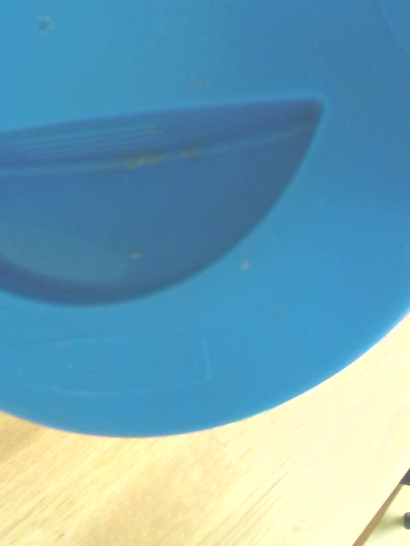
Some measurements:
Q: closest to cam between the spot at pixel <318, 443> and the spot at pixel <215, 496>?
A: the spot at pixel <215, 496>
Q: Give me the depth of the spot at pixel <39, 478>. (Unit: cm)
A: about 29.4 cm
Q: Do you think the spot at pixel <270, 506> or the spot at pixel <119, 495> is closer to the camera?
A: the spot at pixel <119, 495>
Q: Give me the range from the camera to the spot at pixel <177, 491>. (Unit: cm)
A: about 33.4 cm
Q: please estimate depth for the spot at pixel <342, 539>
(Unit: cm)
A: about 40.4 cm
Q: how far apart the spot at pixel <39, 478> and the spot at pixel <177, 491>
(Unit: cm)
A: about 8.4 cm
